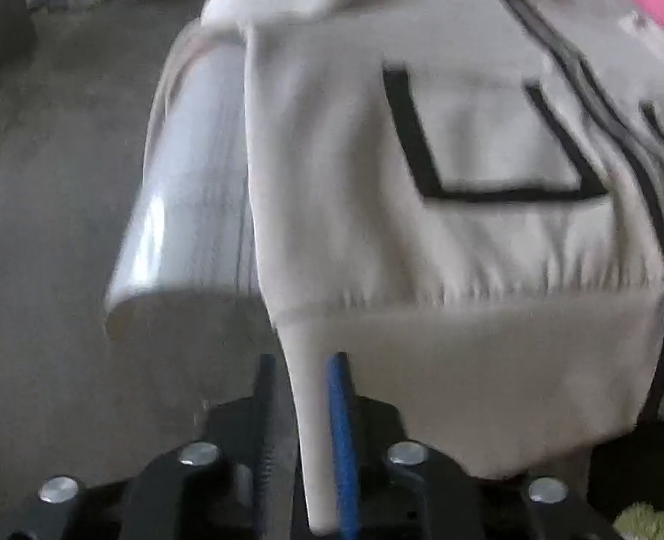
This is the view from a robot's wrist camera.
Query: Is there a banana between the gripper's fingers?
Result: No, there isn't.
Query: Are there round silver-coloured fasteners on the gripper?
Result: Yes, there are round silver-coloured fasteners on the gripper.
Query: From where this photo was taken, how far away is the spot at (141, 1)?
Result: about 1298 mm
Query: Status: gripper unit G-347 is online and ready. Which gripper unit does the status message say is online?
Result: The status message says gripper unit G-347 is online.
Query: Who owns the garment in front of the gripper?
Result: I can't tell from the photo who owns it.
